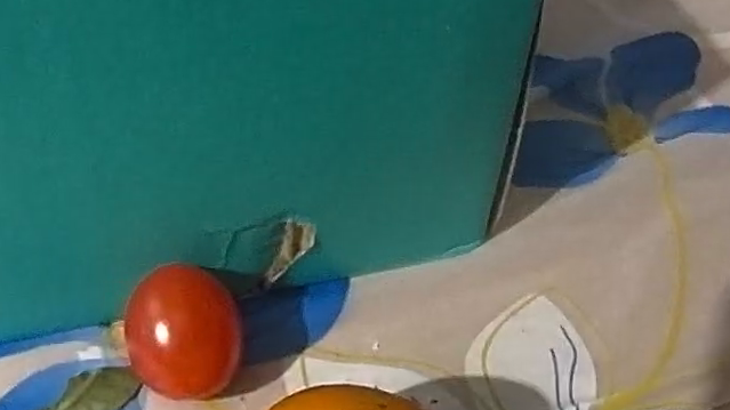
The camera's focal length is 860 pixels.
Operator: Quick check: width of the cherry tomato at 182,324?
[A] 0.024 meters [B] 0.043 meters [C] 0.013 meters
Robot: A
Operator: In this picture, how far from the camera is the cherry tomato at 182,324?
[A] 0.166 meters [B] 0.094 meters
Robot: A
